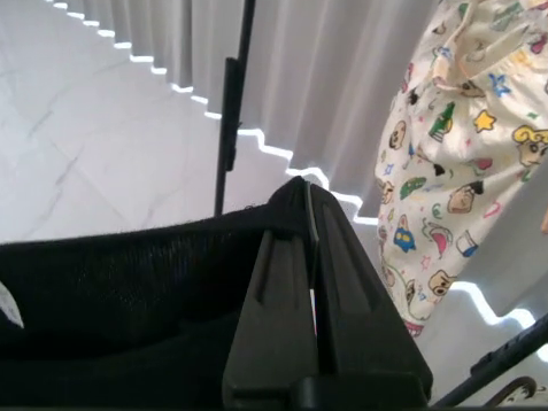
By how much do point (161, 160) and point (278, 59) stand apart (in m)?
0.65

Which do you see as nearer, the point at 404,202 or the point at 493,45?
the point at 493,45

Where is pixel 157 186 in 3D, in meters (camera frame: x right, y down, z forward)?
(-0.461, -0.074, 1.465)

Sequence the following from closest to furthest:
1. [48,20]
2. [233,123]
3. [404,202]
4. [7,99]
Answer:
[404,202] < [233,123] < [7,99] < [48,20]

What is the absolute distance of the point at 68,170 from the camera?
1.43 metres

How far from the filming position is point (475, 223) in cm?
48.2

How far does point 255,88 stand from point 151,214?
627mm

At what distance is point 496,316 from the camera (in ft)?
4.00

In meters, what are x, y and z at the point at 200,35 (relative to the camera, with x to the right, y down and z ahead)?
(-0.291, -0.671, 1.454)

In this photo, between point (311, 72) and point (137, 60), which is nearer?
point (311, 72)

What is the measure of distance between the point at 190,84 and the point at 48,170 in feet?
2.26

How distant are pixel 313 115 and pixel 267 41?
0.30 metres

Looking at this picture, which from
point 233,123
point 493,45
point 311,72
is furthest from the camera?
point 311,72

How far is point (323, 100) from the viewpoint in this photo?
1.28 meters

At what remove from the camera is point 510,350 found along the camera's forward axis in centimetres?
60.7

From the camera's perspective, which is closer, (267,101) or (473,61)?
(473,61)

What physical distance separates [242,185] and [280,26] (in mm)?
628

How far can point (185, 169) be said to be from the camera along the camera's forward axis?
5.113 feet

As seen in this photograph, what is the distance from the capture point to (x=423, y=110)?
0.53 meters

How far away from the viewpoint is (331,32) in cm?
112.3

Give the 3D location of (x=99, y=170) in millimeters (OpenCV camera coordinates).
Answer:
(-693, -138, 1458)

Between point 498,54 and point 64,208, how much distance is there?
1.35 metres

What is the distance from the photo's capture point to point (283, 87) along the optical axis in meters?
1.36
